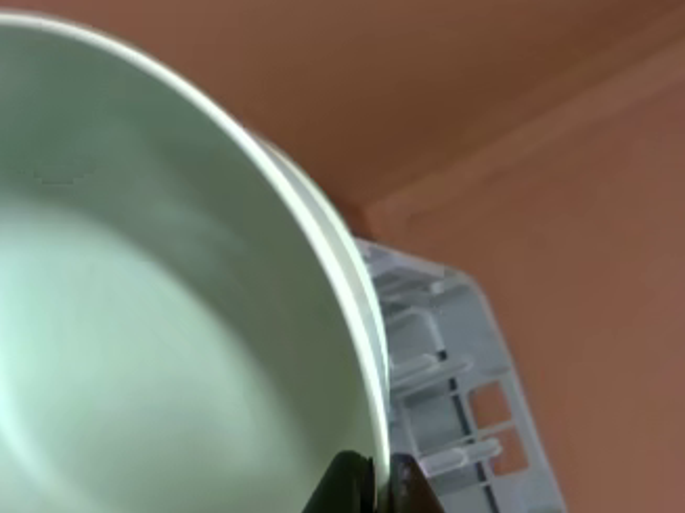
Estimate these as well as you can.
[INFO] sensor-to-surface at (271, 109) distance (cm): 43.4
[INFO] distance from camera to the surface at (619, 283) (cm): 49.4
[INFO] distance from the surface at (271, 109) to the surface at (237, 26) (cm): 8.7
[INFO] estimated depth of the surface at (663, 392) (cm): 47.0
[INFO] 3D distance between the surface at (24, 413) and the surface at (663, 392) (cm): 43.9
[INFO] estimated depth of the surface at (24, 413) (cm): 15.2
[INFO] depth to the surface at (237, 26) (cm): 35.1
